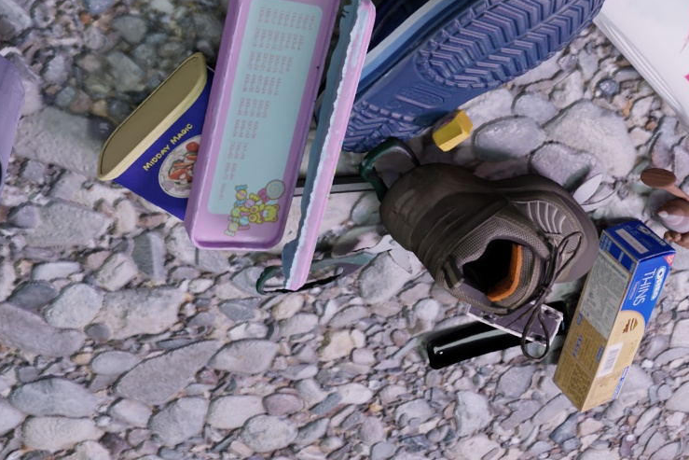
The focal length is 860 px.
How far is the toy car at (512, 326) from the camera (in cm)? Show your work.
Endpoints: (460, 303), (554, 337)
Actual size: about 9.9 cm
Size in pixels = sqrt((554 - 460)^2 + (337 - 303)^2) = 100 px
Distance = focal length * actual size / size in pixels = 860 * 9.9 / 100 = 85.1 cm
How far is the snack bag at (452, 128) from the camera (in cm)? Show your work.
Endpoints: (434, 143), (469, 118)
Actual size: about 3.5 cm
Size in pixels = sqrt((469 - 434)^2 + (143 - 118)^2) = 43 px
Distance = focal length * actual size / size in pixels = 860 * 3.5 / 43 = 70.0 cm
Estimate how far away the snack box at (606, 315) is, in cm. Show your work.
Endpoints: (644, 223), (577, 409)
Actual size: about 20.0 cm
Size in pixels = sqrt((644 - 577)^2 + (409 - 223)^2) = 198 px
Distance = focal length * actual size / size in pixels = 860 * 20.0 / 198 = 86.9 cm
